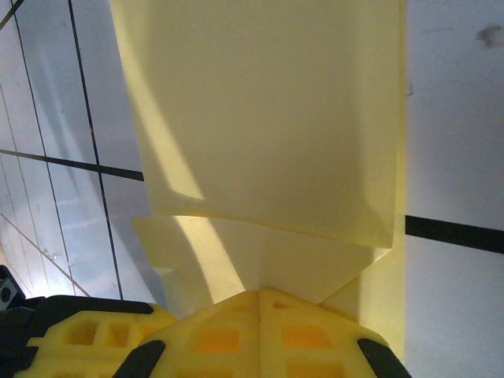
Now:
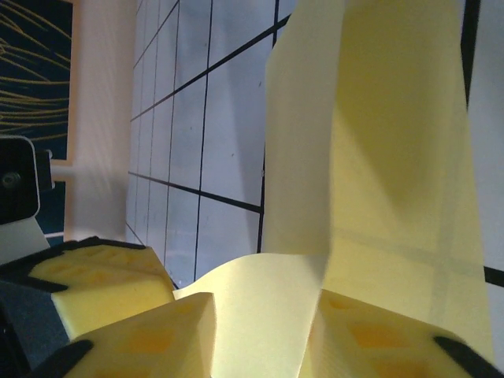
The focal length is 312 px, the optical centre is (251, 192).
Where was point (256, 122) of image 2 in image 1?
[72, 71]
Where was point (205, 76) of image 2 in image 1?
[14, 16]
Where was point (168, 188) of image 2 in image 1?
[18, 159]
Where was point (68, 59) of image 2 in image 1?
out of view
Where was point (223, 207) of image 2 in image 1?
[69, 171]
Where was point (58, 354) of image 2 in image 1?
on the gripper
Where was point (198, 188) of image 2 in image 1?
[44, 154]
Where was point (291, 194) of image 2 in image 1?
[117, 147]
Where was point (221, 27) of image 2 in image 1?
out of view
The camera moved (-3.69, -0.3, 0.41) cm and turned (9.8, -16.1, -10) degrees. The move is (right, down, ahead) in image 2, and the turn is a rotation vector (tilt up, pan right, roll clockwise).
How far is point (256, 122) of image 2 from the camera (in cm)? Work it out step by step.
In image 1: (72, 71)
Lens distortion: small
Corrected for the turn = (72, 71) rotated by (-9.8, 16.1, 10) degrees = (196, 120)
Disparity in x = 196 − 256 = -60 px
Pixels from centre = 196 − 251 = -55 px
Depth = (focal length × move right − pixels from centre × move ahead) / disparity = (312 × (-3.69) − (-55) × 0.41) / (-60) = (-1151.28 − (-22.55)) / (-60) = -1128.73 / (-60) = 18.8 cm
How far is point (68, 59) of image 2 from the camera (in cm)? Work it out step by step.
In image 1: out of view, so can't triangulate
Depth ≈ 60.6 cm
